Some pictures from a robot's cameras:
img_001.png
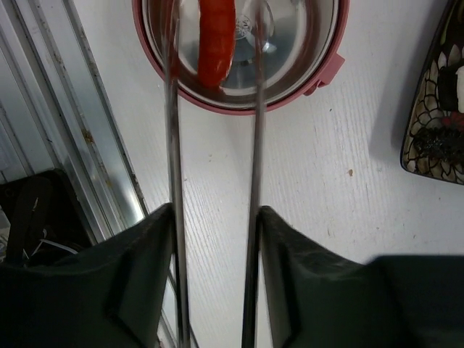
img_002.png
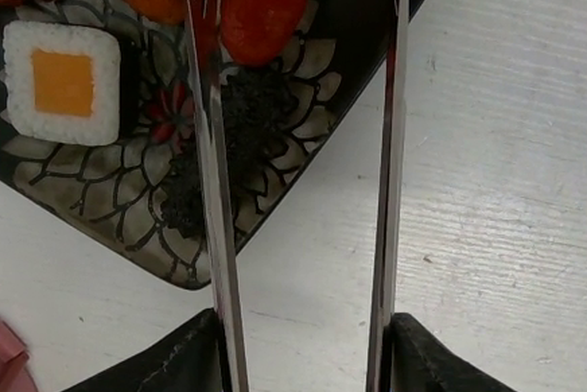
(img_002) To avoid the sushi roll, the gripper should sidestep right.
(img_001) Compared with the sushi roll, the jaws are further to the left in the image.
